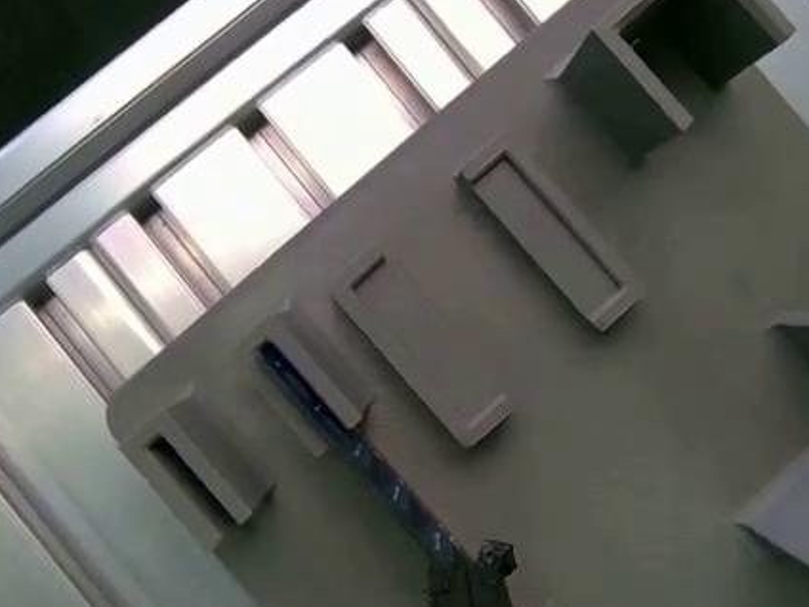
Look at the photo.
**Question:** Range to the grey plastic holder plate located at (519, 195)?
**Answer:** 8.1 in.

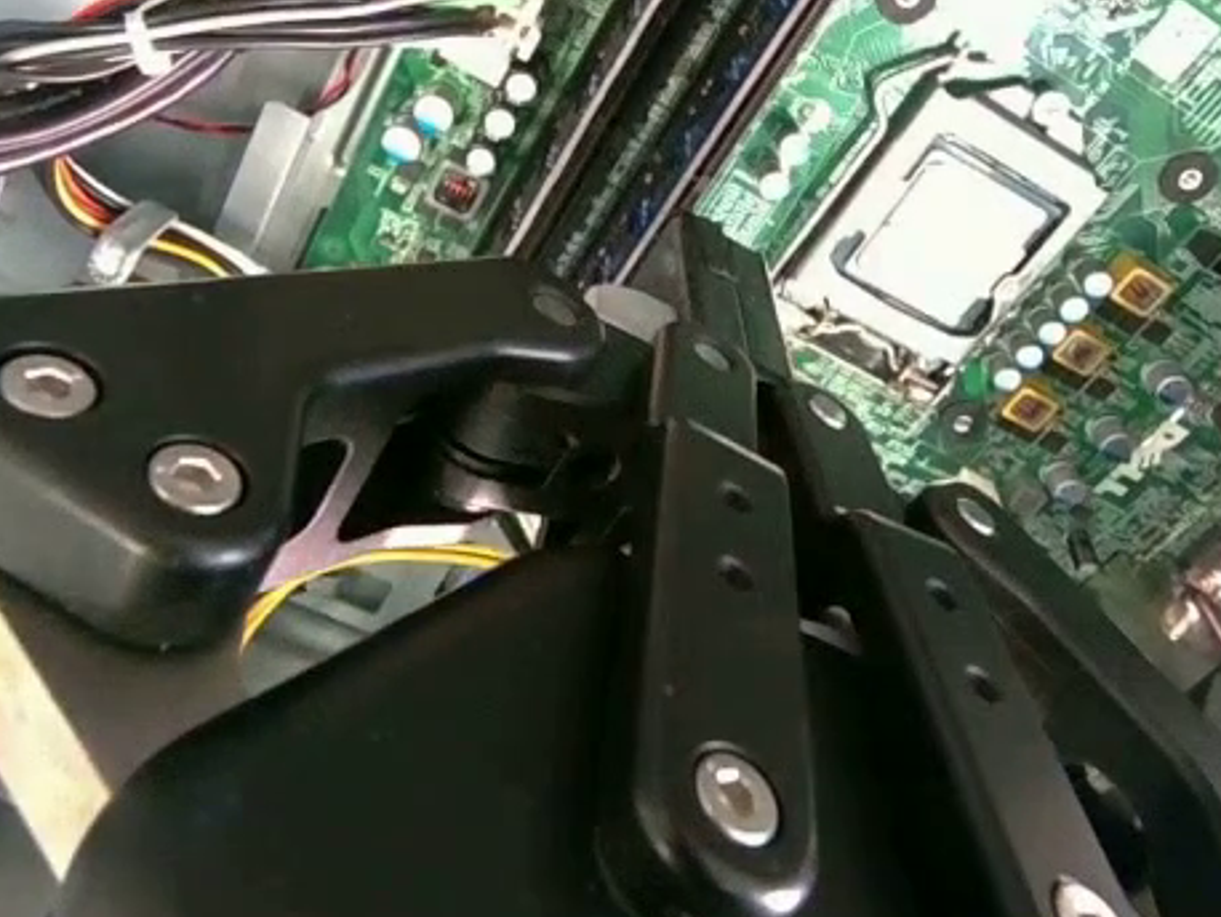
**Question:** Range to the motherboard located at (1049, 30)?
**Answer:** 8.2 in.

